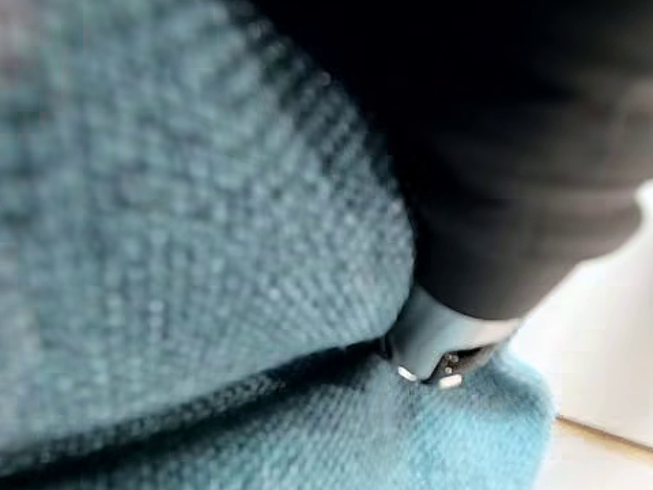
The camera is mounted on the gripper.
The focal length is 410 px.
(1) From this vantage point, how far off is pixel column 270, row 316?
(A) 0.077 meters (B) 0.164 meters
Solution: A
(2) Distance of pixel column 324, row 173 relative to pixel column 0, row 413?
(A) 0.066 meters (B) 0.111 meters
Solution: A
(3) If I'm looking through this camera, how far away is pixel column 494, row 247?
(A) 0.067 meters (B) 0.045 meters (C) 0.102 meters
Solution: A
(4) I'm checking: pixel column 252, row 268 further than 0.052 meters from the camera?
(A) No (B) Yes
Solution: B
(5) How far away from the viewer does pixel column 385, row 198 sit?
(A) 0.033 meters (B) 0.015 meters (C) 0.155 meters (D) 0.071 meters
Solution: D
(6) What is the depth value of pixel column 467, row 215?
(A) 0.035 meters (B) 0.019 meters (C) 0.066 meters
Solution: C
(7) Please report the distance between the lens and pixel column 0, row 413.
(A) 0.010 meters (B) 0.070 meters (C) 0.037 meters (D) 0.020 meters
Solution: B
(8) What is the depth value of pixel column 324, row 173?
(A) 0.068 meters (B) 0.026 meters (C) 0.110 meters (D) 0.042 meters
Solution: A
